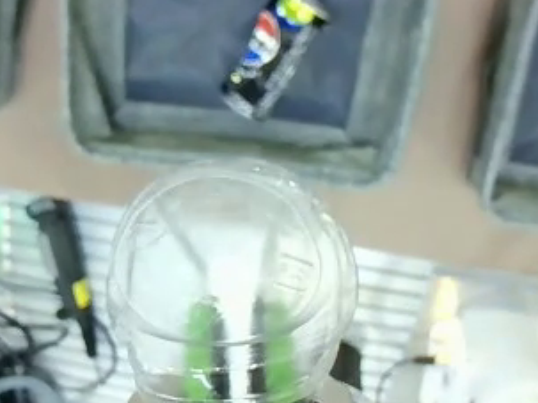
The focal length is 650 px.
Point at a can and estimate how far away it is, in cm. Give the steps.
Pixel: (290, 20)
Endpoints: (249, 38), (295, 66)
Size in the image = √((295 − 249)² + (66 − 38)²) = 54 px
Real size ≈ 4.4 cm
Depth = focal length × real size / size in the image = 650 × 4.4 / 54 = 53.0 cm
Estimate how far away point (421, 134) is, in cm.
58.9
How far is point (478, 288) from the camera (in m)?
0.812
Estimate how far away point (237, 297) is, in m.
0.106
